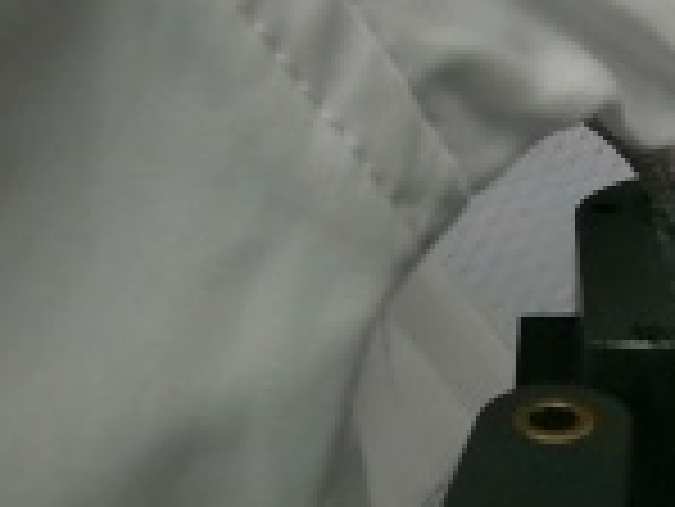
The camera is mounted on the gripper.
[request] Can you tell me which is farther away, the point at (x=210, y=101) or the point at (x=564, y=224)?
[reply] point at (x=564, y=224)
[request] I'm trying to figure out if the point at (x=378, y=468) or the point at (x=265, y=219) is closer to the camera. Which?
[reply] point at (x=265, y=219)
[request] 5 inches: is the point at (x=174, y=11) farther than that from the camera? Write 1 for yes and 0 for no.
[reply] 0
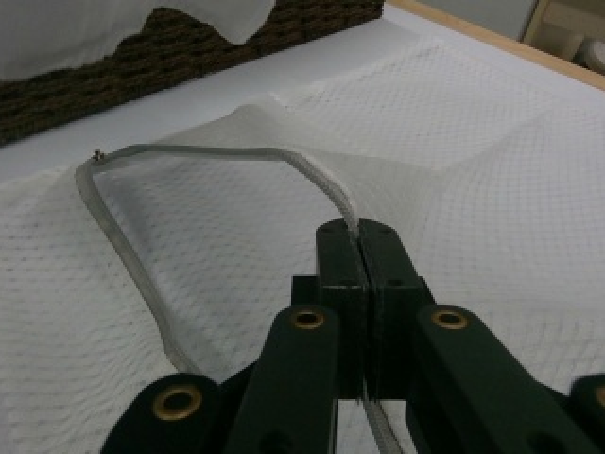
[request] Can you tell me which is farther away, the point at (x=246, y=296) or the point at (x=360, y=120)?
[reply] point at (x=360, y=120)
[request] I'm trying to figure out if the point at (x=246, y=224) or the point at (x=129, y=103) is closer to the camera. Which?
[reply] point at (x=246, y=224)
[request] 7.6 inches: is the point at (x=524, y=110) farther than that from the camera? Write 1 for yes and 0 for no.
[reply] 1
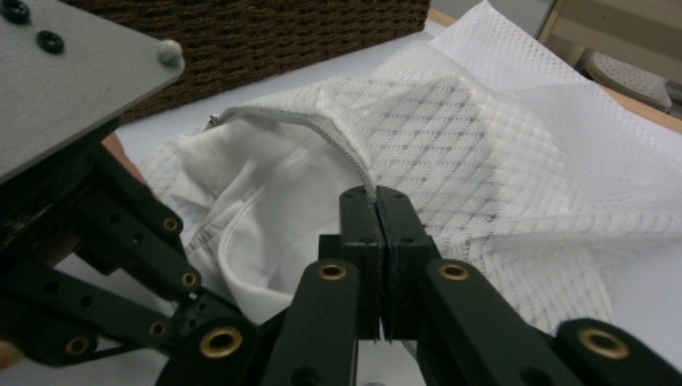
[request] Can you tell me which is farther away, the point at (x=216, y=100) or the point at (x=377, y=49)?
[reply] point at (x=377, y=49)
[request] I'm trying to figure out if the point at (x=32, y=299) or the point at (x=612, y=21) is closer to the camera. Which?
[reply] point at (x=32, y=299)
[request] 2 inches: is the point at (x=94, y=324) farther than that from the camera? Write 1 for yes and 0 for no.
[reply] 1
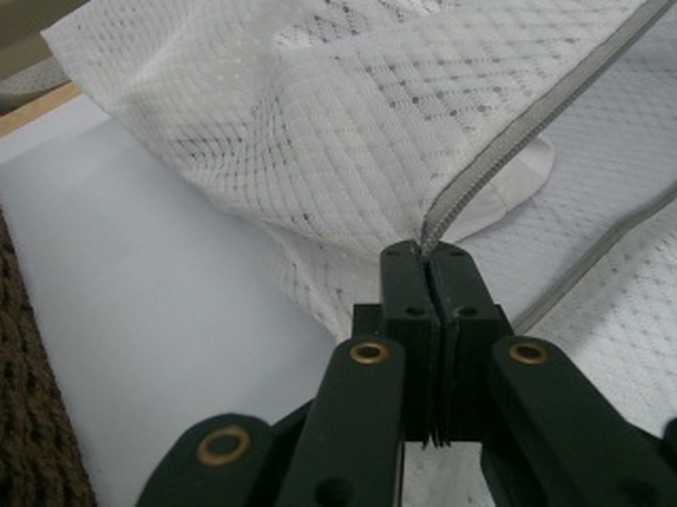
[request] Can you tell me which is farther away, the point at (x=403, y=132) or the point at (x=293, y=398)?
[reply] point at (x=293, y=398)
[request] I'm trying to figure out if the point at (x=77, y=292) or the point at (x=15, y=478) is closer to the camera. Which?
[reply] point at (x=15, y=478)
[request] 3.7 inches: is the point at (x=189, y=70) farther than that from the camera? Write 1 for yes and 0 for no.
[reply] 1
